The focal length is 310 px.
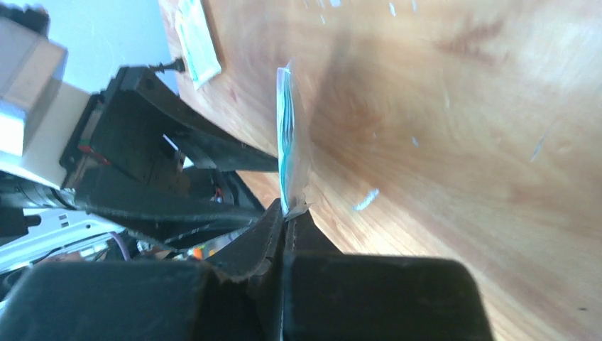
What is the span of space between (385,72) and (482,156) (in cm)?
5.4

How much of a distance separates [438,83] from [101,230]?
45.3 centimetres

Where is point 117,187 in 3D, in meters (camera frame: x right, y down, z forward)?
(-0.096, 0.010, 0.161)

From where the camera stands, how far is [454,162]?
4.60 inches

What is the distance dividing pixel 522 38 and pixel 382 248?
4.79 inches

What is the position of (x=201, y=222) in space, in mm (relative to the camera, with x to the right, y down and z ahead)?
(-65, 36, 207)

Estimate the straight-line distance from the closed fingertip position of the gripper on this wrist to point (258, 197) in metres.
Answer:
0.21

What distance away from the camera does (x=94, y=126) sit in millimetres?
167

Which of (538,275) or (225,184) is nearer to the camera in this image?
(538,275)

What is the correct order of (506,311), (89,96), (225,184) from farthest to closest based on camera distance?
(225,184) > (89,96) > (506,311)

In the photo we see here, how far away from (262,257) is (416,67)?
9.3cm

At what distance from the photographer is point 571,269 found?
92 mm

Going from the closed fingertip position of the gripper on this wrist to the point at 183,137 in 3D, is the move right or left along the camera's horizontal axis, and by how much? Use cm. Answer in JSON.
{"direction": "left", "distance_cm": 7.4}

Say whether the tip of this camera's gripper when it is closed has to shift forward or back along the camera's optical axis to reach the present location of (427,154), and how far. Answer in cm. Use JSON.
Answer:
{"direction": "back", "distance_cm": 2.2}

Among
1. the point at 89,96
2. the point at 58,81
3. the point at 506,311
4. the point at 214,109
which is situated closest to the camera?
the point at 506,311

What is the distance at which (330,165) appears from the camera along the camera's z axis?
197 mm

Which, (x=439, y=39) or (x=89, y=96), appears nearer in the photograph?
(x=439, y=39)

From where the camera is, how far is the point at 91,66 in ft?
1.98

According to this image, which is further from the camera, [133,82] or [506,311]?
[133,82]

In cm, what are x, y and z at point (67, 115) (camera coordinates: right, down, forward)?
(-12.6, -2.9, 16.4)

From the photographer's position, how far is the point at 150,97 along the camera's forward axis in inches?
7.30

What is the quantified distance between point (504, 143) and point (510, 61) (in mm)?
26

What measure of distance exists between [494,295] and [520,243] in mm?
28

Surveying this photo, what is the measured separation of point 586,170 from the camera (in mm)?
82

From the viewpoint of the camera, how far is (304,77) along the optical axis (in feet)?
0.63

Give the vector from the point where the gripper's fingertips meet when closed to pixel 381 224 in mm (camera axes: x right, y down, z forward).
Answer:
(52, 13, 19)

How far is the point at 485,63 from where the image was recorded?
0.10 meters
